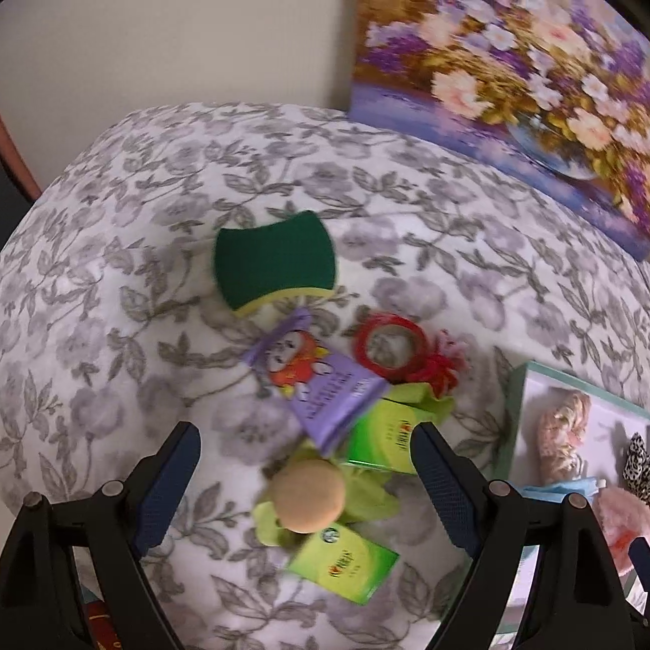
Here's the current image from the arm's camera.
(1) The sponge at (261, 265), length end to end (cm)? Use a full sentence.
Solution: Based on the photo, the length of the sponge at (261, 265) is estimated at 9.9 cm.
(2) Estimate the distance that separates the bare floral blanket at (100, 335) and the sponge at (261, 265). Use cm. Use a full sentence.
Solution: In the real scene, the bare floral blanket at (100, 335) and the sponge at (261, 265) are separated by 17.7 cm, point to point.
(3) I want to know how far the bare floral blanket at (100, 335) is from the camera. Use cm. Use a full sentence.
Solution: Seen from the camera, the bare floral blanket at (100, 335) lies at a depth of 25.7 cm.
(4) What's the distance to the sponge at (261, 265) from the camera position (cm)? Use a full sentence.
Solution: In camera coordinates, the sponge at (261, 265) has a depth of 23.9 cm.
